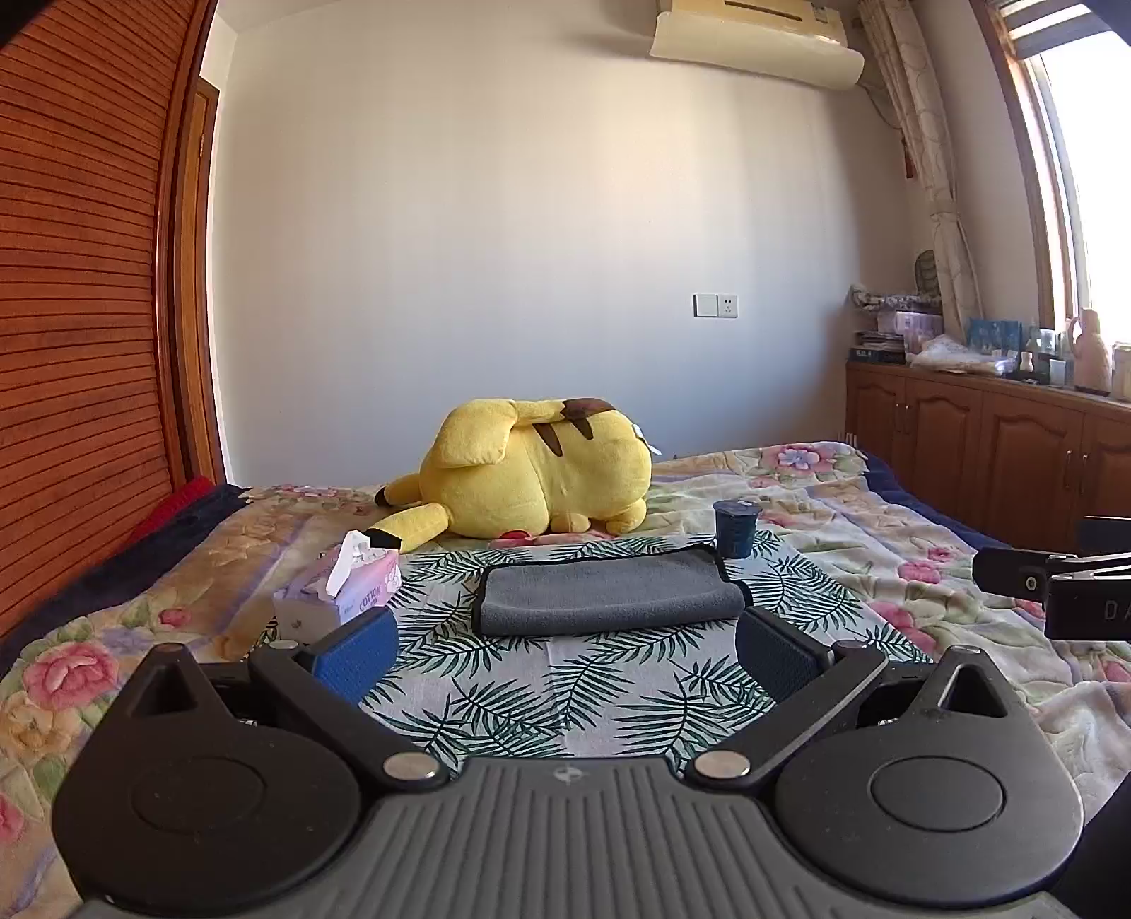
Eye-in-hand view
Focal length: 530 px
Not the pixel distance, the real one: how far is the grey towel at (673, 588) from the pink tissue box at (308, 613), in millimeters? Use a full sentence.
A string stretched from the grey towel at (673, 588) to the pink tissue box at (308, 613) would measure 398 millimeters.
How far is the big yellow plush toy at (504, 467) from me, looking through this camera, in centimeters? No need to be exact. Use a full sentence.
The depth of the big yellow plush toy at (504, 467) is 81 centimeters.
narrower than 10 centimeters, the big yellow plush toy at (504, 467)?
No
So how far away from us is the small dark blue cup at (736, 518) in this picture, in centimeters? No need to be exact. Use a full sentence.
In this image, the depth of the small dark blue cup at (736, 518) is roughly 66 centimeters.
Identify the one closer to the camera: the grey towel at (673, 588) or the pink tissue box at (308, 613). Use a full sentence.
Of the grey towel at (673, 588) and the pink tissue box at (308, 613), the shallower in depth is the pink tissue box.
